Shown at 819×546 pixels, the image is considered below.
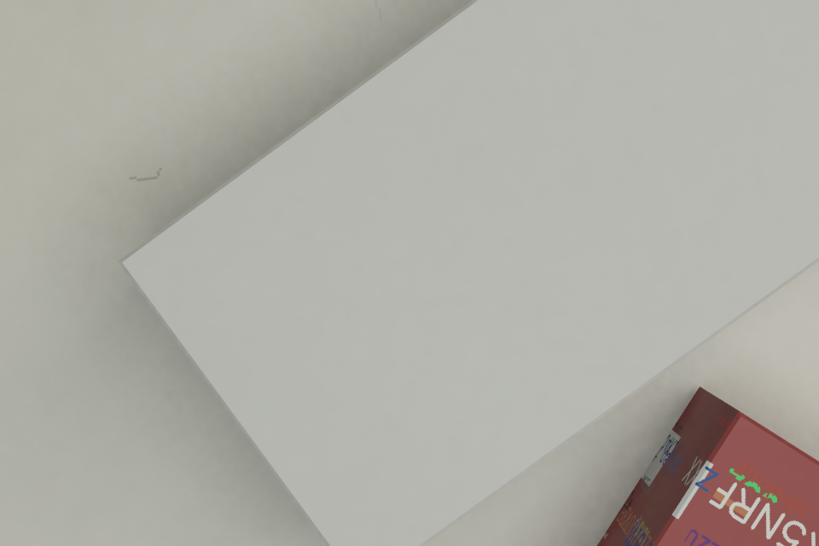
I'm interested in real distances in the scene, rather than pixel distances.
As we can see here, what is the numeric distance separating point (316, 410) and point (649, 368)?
0.07 meters

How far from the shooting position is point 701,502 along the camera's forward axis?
321 millimetres

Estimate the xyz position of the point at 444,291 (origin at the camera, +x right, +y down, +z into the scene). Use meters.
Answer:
(0.007, 0.004, 0.313)

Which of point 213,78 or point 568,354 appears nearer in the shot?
point 568,354

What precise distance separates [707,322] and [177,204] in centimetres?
13.8

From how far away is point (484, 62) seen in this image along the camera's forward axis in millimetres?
311

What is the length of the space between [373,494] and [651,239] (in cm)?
8.1

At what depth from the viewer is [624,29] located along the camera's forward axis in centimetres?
31.1

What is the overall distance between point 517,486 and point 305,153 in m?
0.11

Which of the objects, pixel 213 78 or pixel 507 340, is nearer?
pixel 507 340

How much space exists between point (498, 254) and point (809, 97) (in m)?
0.07

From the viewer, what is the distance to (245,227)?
313mm

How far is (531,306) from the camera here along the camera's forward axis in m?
0.31

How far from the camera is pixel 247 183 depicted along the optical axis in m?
0.31

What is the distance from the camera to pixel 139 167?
369 millimetres

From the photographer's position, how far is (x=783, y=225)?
0.31m

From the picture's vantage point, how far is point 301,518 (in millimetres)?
372

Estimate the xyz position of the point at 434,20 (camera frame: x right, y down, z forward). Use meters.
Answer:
(0.006, -0.063, 0.367)

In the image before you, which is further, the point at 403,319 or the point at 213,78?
the point at 213,78

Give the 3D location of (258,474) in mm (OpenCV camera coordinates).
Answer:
(-38, 51, 372)

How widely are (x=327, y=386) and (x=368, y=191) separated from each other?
0.04 meters
